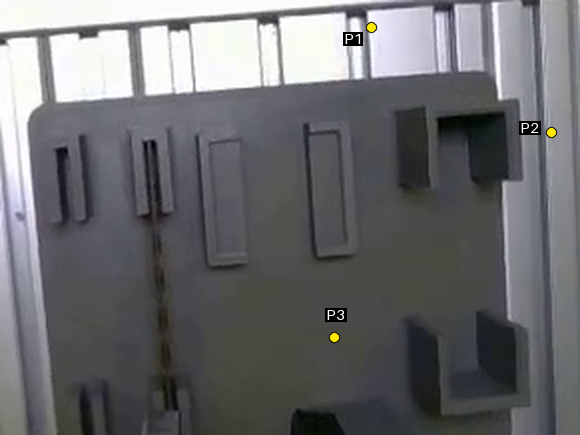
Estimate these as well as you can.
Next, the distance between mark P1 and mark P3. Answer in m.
0.139
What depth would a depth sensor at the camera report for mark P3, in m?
0.358
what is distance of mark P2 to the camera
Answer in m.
0.376
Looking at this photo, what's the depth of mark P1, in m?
0.357
